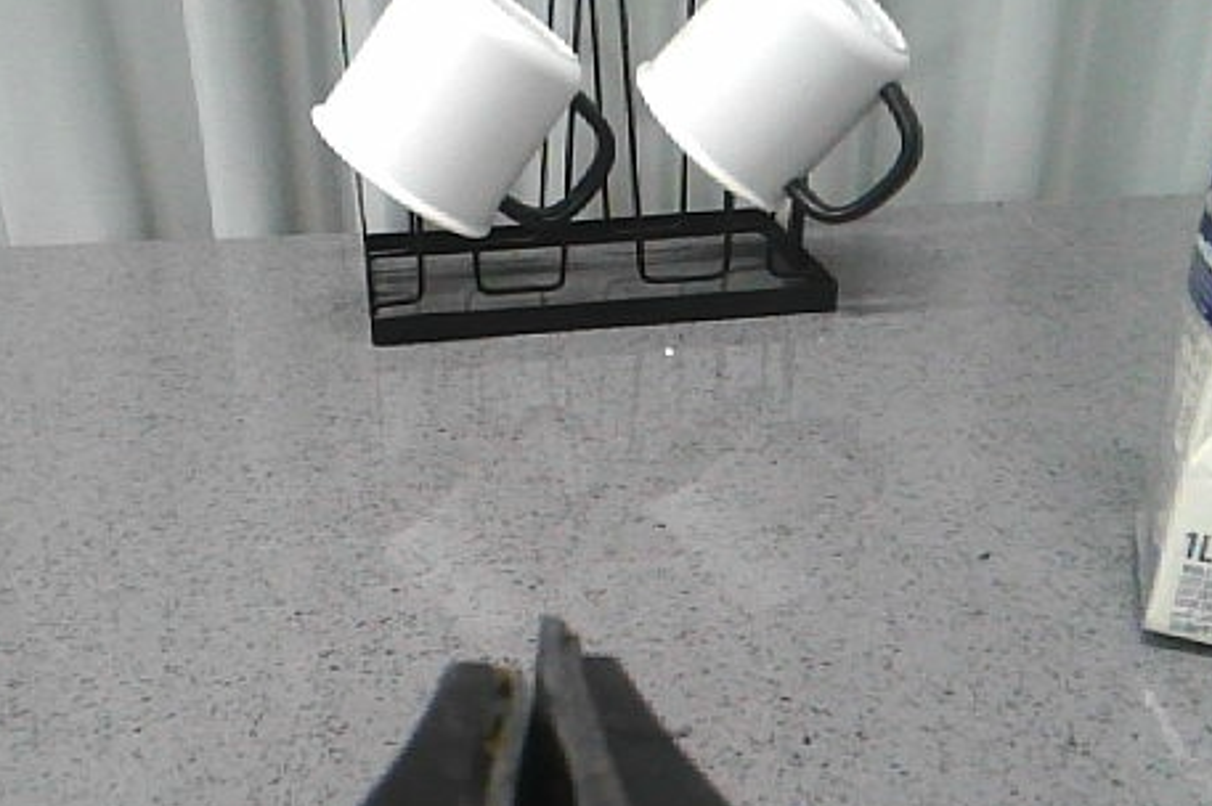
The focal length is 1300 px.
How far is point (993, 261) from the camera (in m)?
0.69
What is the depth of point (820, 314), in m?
0.63
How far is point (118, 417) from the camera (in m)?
0.55
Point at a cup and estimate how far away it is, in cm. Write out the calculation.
Position in the image: (791, 51)
Edges: (706, 3), (895, 193)
Span in the image = sqrt((895 - 706)^2 + (193 - 3)^2) = 268 px
True span ≈ 11.6 cm
Depth = focal length * true span / span in the image = 1300 * 11.6 / 268 = 56.3 cm
